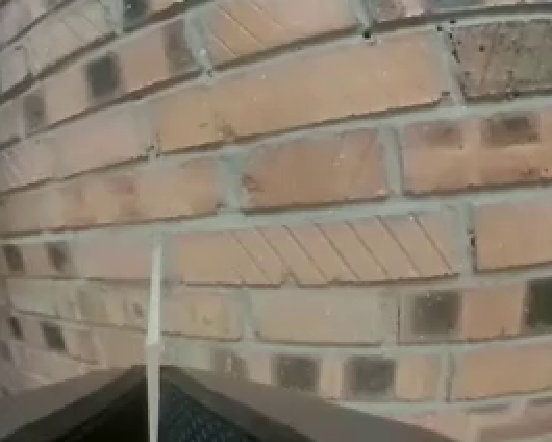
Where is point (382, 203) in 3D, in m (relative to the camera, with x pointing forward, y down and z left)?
(0.242, -0.013, -0.078)

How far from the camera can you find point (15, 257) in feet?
1.070

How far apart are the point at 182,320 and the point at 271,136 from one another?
0.193 meters

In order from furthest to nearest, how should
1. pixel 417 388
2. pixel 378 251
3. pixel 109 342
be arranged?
pixel 109 342 > pixel 417 388 > pixel 378 251

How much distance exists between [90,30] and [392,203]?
12.02 inches

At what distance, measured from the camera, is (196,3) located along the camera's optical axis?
222mm

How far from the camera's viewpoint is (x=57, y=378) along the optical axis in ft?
1.209

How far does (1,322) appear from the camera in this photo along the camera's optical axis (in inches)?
14.60

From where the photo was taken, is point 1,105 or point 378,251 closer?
point 378,251

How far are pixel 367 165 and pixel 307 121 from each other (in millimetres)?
53

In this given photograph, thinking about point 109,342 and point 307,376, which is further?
point 109,342

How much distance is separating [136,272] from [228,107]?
183 millimetres

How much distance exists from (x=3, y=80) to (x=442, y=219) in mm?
473

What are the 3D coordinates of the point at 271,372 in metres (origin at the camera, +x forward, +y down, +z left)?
(0.292, 0.142, -0.002)

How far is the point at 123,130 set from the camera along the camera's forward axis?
0.848 feet

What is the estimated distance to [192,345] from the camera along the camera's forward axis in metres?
0.300

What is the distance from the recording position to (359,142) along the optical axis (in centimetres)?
23.4

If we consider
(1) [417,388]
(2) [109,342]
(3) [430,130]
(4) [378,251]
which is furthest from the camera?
(2) [109,342]

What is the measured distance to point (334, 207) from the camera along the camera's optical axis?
24.8 centimetres

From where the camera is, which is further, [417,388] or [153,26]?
[417,388]

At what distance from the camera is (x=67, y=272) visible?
0.312 metres

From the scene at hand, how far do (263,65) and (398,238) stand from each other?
16.2 cm

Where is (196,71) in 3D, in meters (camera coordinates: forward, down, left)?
(0.237, -0.122, 0.058)
